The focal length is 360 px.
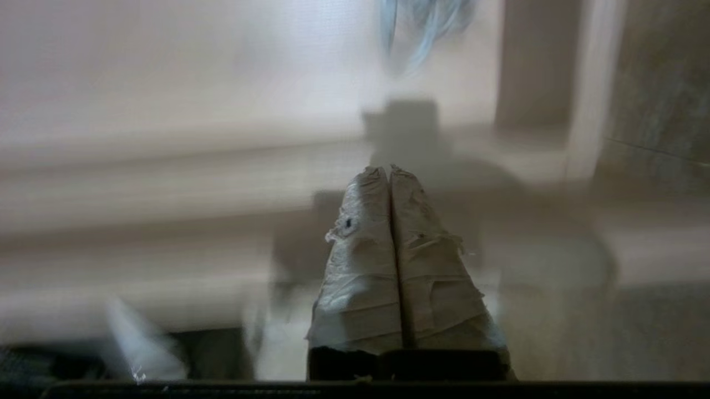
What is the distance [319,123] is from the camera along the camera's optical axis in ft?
0.953

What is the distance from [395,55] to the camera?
27.3 cm

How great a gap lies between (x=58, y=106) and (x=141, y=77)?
74 millimetres

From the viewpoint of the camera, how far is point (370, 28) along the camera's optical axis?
26.6 centimetres

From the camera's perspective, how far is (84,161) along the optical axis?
297 mm

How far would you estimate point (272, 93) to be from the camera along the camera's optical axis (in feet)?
0.929

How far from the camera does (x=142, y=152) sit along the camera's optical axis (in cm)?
29.7

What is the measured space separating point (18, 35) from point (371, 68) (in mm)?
265

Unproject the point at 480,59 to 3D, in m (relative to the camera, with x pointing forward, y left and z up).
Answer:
(0.275, -0.094, 0.109)

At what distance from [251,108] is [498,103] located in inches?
7.83

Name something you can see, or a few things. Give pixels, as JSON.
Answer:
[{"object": "cord", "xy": [421, 22]}]

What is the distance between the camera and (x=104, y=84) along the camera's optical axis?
279 mm

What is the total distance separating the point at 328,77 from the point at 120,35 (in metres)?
0.158

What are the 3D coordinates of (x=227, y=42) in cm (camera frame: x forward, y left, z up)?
(26.9, 9.9, 11.9)

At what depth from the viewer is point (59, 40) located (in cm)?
26.7
